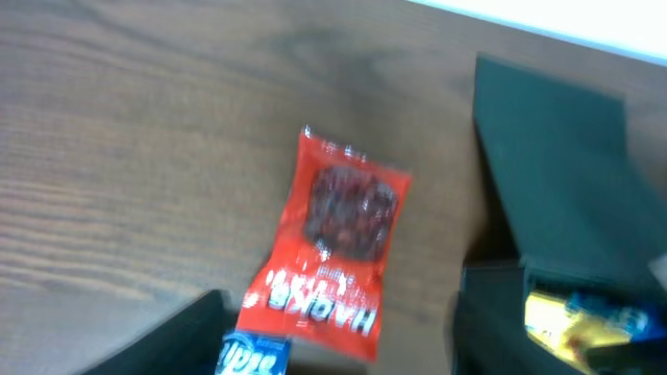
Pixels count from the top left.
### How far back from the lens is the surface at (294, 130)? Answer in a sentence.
The distance from the camera to the surface at (294, 130) is 12.7 inches.

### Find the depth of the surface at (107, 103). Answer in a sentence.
The z-distance from the camera to the surface at (107, 103) is 11.6 inches.

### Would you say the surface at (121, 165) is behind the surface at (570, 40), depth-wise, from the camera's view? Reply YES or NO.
NO

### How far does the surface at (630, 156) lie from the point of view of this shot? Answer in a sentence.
From the look of it, the surface at (630, 156) is 15.6 inches from the camera.

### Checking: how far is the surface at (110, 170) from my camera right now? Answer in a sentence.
The distance between the lens and the surface at (110, 170) is 11.1 inches.

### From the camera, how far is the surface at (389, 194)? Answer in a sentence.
Relative to the camera, the surface at (389, 194) sits at a depth of 11.8 inches.

